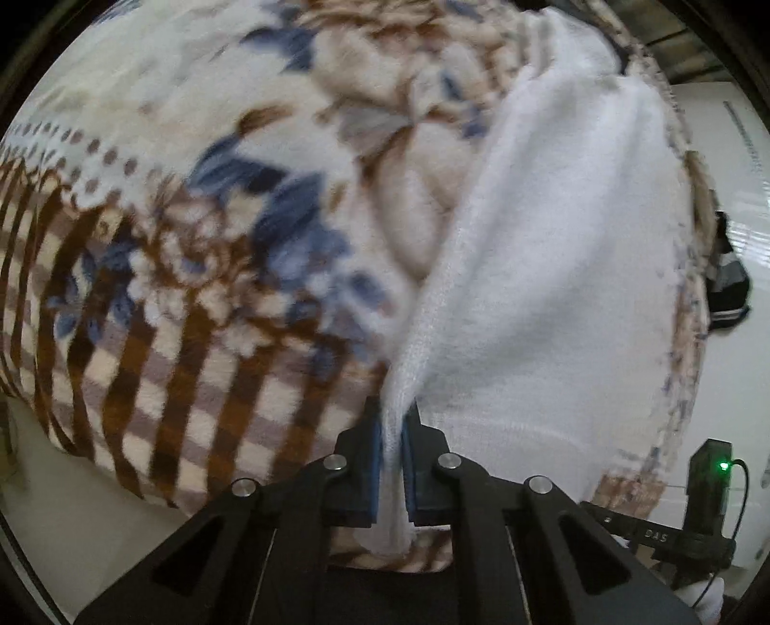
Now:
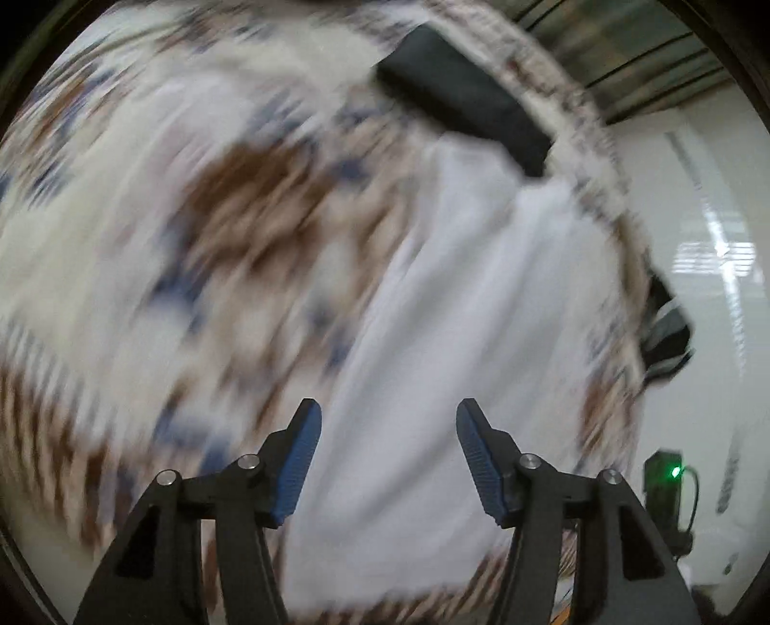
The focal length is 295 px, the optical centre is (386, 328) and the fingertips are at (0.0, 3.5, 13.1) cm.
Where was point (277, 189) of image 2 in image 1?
[396, 1]
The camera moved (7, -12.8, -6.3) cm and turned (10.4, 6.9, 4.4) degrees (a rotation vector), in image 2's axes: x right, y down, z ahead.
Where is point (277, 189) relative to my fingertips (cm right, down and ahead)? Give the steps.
In image 1: (396, 1)
Lens distortion: too large to triangulate
Depth ≈ 23.9 cm
Right of the camera ≈ -10.2 cm
Down from the camera ≈ -12.9 cm
From the fingertips = (right, down, depth) - fingertips = (-10.2, -12.9, 23.9) - (0.0, 3.5, 13.1) = (-10.2, -16.4, 10.8) cm
Between the fingers? no
